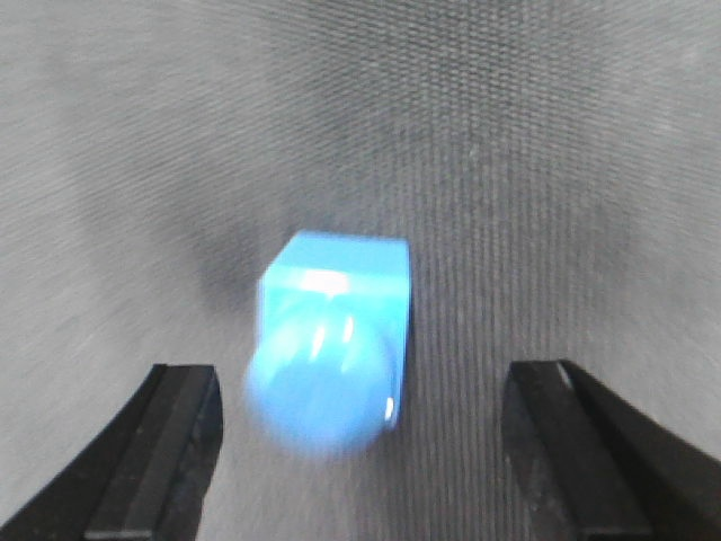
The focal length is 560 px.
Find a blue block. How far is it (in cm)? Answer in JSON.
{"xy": [323, 378], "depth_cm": 10.4}
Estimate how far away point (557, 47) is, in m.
0.132
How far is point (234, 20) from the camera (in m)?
0.134
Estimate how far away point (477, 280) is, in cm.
14.7
